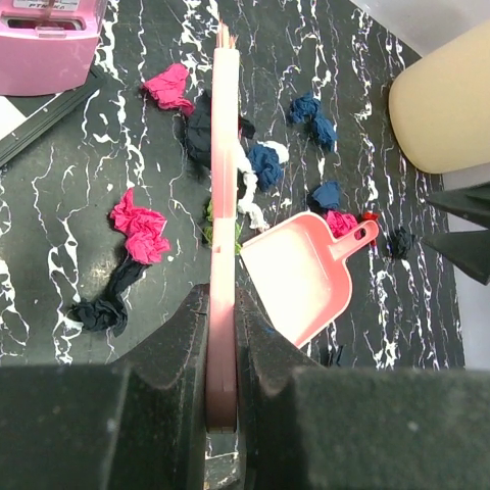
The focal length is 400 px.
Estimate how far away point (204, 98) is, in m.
0.425
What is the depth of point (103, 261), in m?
0.362
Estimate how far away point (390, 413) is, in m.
0.031
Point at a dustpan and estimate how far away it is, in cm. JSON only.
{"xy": [294, 262], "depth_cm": 51.1}
